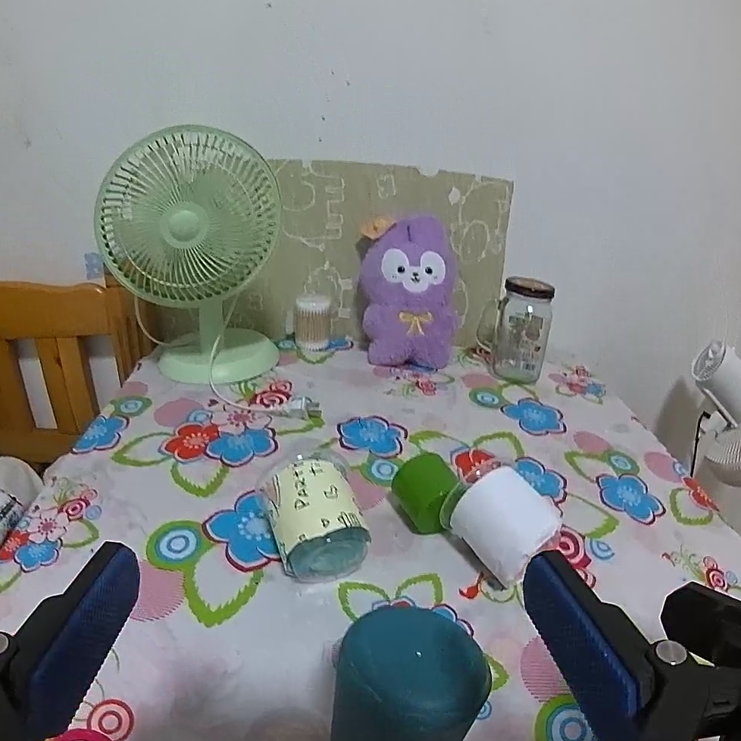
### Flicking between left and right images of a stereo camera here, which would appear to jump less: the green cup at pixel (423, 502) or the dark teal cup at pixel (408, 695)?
the green cup

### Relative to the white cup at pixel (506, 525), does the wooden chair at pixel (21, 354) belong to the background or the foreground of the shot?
the background

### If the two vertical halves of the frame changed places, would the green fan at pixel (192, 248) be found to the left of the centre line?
no

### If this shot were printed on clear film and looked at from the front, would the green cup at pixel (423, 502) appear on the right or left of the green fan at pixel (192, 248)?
right

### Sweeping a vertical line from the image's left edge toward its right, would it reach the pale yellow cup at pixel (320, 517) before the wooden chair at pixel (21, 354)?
no

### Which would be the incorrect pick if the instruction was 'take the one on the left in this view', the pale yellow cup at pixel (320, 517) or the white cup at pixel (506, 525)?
the white cup

